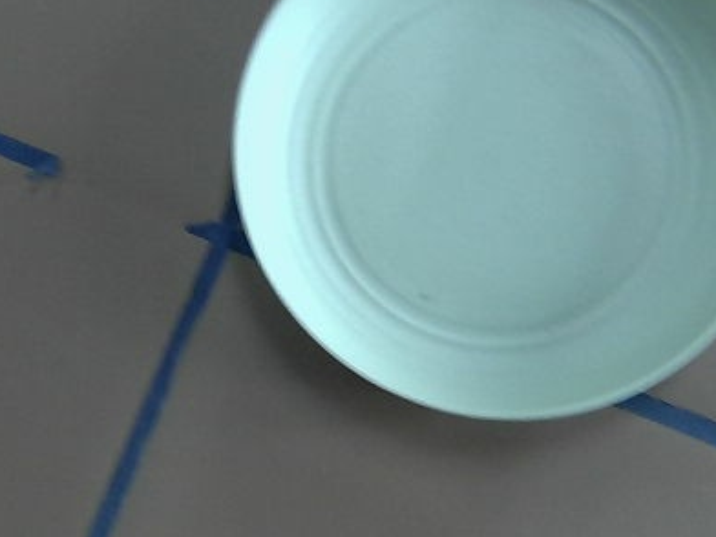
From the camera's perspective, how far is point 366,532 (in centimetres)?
37.5

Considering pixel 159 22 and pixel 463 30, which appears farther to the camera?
pixel 159 22

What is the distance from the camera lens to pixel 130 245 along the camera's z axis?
0.410 metres

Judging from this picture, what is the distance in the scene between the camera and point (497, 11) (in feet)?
1.286

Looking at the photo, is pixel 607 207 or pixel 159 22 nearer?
pixel 607 207

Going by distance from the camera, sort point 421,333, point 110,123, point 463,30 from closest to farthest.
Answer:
point 421,333 < point 463,30 < point 110,123

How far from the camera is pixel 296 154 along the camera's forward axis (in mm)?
384

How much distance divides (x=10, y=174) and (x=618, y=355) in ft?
0.991

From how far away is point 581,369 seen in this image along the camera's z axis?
0.353 m

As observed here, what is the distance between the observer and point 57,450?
15.69 inches

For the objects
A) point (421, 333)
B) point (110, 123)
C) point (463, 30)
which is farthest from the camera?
point (110, 123)

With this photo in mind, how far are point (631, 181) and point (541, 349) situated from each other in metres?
0.085

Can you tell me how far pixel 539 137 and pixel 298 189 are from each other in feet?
0.362

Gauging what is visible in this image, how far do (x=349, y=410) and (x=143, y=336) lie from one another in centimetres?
10.6

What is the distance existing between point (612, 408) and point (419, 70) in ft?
0.574

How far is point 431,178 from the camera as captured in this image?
386mm

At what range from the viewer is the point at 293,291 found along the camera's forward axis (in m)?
0.366

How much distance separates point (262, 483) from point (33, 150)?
200 mm

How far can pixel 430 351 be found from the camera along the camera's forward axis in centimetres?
36.5

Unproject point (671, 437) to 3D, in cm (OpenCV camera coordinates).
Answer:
(13.6, 7.3, 36.6)

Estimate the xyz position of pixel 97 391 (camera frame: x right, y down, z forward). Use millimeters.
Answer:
(-125, 59, 401)

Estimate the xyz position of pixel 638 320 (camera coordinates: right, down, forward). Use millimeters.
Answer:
(118, 22, 357)
